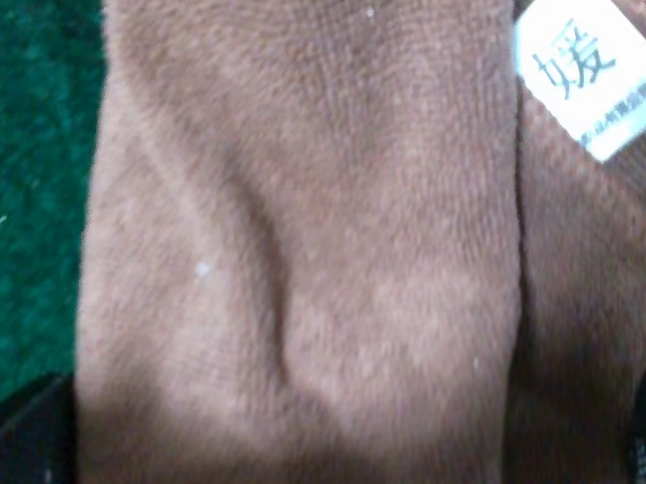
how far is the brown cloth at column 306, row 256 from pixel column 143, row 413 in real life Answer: 1.5 inches or so.
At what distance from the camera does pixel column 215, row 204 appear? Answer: Close to 4.4 inches.
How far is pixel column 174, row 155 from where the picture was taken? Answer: 4.4 inches, roughly.
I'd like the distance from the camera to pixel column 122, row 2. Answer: Approximately 4.4 inches.
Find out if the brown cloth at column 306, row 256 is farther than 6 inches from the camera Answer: Nope.
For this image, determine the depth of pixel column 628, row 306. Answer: Pixel column 628, row 306 sits about 4.7 inches away.
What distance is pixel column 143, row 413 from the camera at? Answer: About 4.5 inches from the camera.
